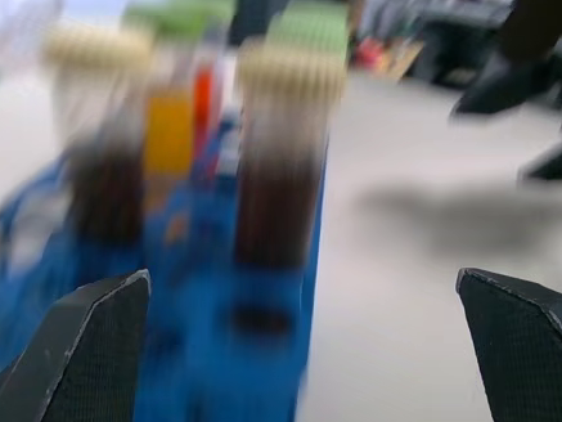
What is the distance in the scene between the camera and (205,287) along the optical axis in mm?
182

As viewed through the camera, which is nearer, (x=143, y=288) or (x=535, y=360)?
(x=535, y=360)

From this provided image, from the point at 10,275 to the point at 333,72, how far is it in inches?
5.37

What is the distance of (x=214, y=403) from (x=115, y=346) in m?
0.08

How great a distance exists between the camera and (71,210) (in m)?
0.19

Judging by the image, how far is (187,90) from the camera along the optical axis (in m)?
0.24

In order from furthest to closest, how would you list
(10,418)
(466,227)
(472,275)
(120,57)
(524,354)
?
(466,227), (120,57), (472,275), (524,354), (10,418)

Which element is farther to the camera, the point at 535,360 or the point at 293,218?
the point at 293,218

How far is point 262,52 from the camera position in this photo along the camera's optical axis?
0.17m

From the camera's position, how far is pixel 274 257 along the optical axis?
0.19 metres

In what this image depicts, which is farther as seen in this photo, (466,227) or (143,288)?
(466,227)

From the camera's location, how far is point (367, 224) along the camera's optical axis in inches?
12.51

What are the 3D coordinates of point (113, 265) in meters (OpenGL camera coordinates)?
(-0.064, -0.021, -0.191)

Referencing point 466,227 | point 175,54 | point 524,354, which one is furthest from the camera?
point 466,227

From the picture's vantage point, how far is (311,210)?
0.19m

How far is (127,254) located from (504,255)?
0.726 ft

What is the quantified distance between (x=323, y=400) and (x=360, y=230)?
13.8 cm

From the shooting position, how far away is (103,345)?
0.07m

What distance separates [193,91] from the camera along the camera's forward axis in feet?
0.80

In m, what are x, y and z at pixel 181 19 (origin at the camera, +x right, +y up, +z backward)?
(-0.043, 0.083, -0.224)

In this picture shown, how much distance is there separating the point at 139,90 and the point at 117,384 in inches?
4.80

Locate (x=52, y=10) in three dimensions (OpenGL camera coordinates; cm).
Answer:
(-28.9, 25.3, -64.0)
